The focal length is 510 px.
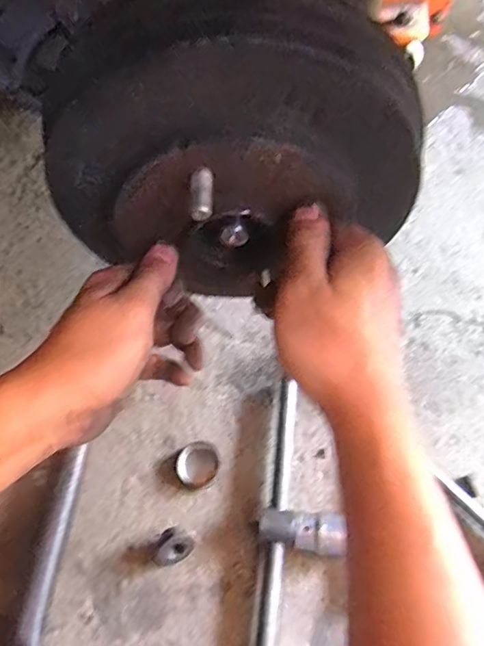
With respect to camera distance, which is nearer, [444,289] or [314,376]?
[314,376]

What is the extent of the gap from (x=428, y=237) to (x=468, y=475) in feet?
1.097

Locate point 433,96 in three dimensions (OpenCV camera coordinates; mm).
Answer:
(320, -379, 858)

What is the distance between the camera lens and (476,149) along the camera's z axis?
0.803 m

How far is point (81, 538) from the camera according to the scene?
0.567 m

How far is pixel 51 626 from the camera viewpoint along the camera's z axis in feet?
1.731

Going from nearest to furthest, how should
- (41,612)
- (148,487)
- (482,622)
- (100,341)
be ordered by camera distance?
(482,622)
(100,341)
(41,612)
(148,487)

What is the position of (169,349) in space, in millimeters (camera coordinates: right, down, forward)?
(-51, 18, 358)

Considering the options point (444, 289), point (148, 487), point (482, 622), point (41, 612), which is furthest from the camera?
point (444, 289)

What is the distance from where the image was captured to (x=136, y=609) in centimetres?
53.5

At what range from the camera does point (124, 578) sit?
549 millimetres

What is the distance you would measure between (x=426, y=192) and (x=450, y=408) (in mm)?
335

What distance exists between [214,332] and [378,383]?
44.1 cm

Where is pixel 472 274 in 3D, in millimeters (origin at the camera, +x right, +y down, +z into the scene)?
(317, -66, 706)

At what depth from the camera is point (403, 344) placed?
666 mm

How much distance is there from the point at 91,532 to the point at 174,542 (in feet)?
0.329

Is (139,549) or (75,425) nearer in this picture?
(75,425)

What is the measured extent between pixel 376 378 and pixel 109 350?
13.5 centimetres

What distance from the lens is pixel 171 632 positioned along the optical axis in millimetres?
525

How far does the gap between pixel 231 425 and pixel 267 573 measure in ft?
0.548

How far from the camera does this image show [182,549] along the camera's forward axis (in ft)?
1.769

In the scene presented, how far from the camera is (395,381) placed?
10.08 inches

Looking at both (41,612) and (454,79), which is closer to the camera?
(41,612)
